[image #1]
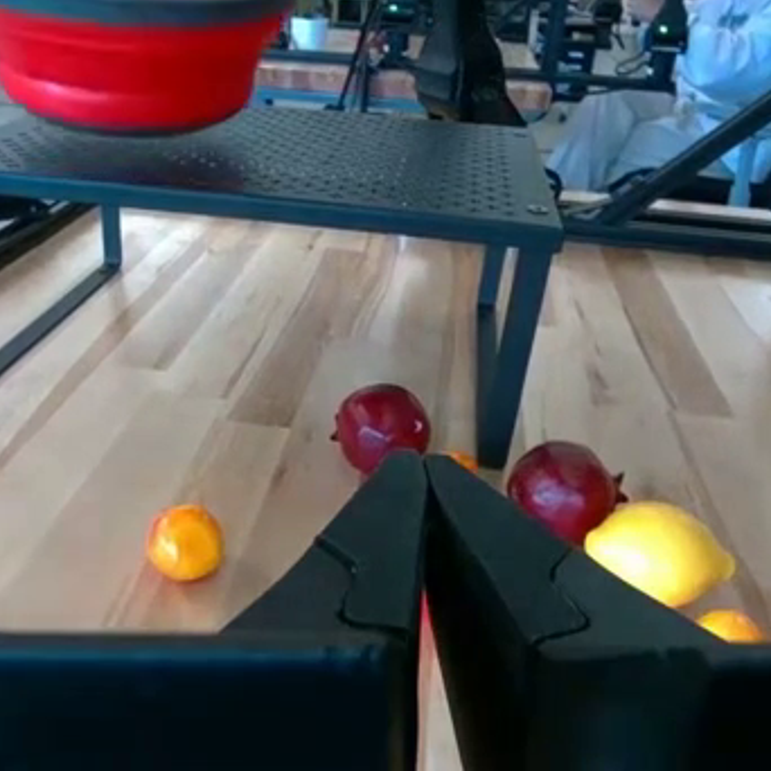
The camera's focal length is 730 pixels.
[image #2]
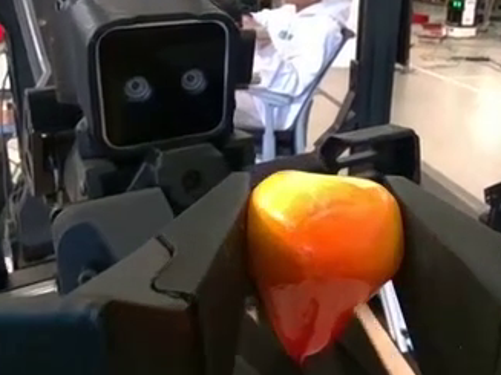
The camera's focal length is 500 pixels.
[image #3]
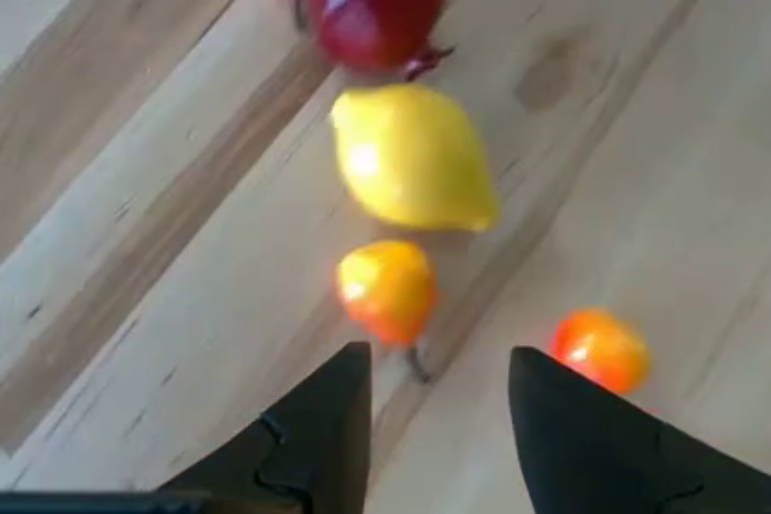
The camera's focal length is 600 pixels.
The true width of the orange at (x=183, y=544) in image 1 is 0.032 m.
